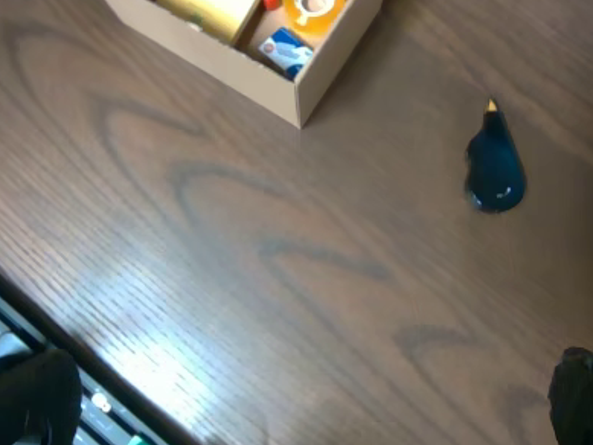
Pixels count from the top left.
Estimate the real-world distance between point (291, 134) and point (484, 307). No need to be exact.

9 in

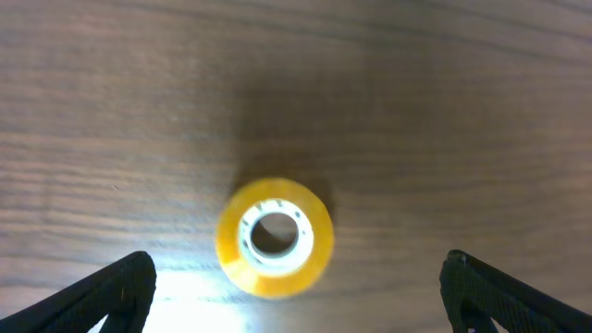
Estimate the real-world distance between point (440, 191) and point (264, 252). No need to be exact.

4 in

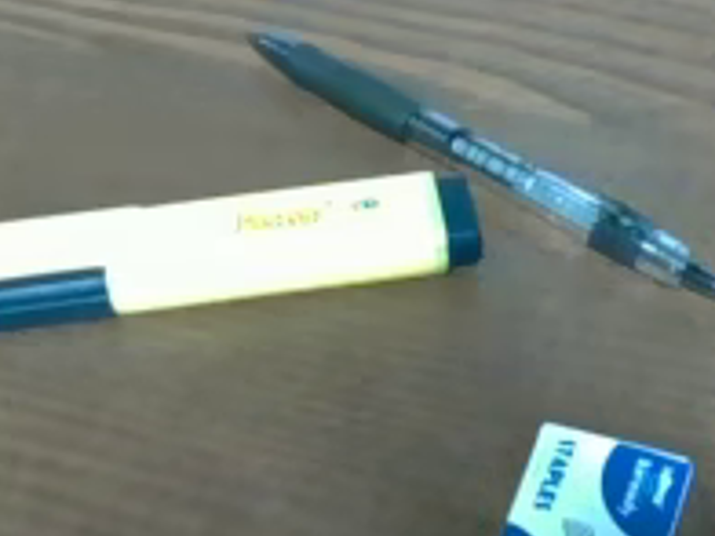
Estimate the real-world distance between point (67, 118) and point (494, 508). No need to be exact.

6 in

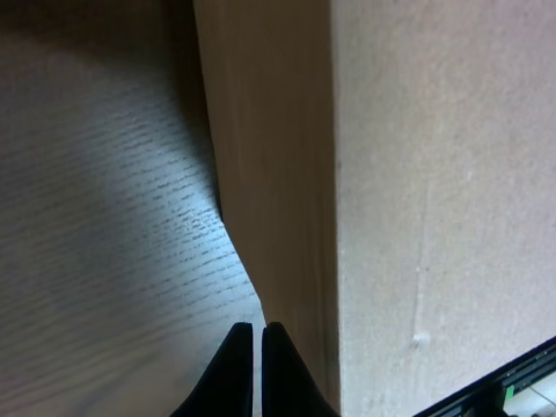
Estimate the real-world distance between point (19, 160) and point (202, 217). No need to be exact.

3 in

